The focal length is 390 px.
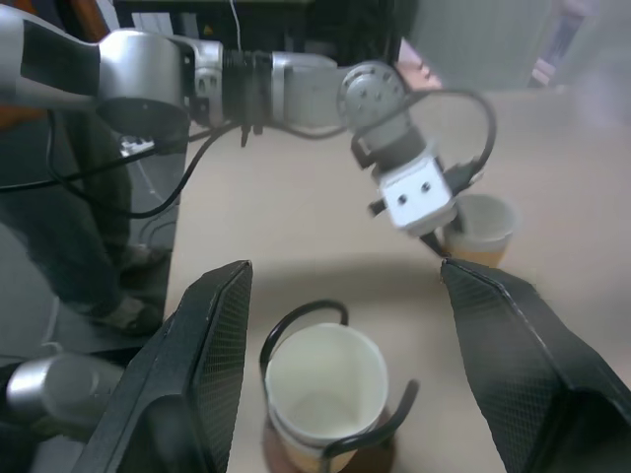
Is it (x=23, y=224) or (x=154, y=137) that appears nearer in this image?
(x=154, y=137)

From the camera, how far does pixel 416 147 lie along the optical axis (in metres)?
0.317

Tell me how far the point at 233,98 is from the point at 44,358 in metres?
0.353

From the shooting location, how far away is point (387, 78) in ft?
1.003

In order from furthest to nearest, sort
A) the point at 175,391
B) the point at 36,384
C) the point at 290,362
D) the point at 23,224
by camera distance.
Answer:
the point at 23,224, the point at 36,384, the point at 290,362, the point at 175,391

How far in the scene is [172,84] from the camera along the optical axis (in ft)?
0.932

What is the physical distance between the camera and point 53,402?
0.395m

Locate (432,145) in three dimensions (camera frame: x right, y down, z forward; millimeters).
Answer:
(101, -76, 322)

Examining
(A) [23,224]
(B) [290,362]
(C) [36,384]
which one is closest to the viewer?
(B) [290,362]

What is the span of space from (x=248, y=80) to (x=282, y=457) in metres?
0.293

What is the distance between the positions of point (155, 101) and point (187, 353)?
25.8cm

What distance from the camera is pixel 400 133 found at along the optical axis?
0.313 metres

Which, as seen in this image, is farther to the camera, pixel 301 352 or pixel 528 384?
pixel 301 352

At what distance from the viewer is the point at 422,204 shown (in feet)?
0.958

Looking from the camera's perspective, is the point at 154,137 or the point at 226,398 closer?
the point at 226,398

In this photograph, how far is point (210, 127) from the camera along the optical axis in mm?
333

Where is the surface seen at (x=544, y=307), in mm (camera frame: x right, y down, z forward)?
(43, 13, 71)

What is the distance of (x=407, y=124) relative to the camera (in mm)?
314

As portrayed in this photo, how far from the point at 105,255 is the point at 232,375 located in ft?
3.665

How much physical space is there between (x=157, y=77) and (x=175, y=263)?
0.680 feet

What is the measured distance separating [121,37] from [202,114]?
0.249ft

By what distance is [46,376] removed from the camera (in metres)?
0.401

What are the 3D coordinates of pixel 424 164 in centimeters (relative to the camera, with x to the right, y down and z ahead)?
(9.0, -5.7, 30.6)
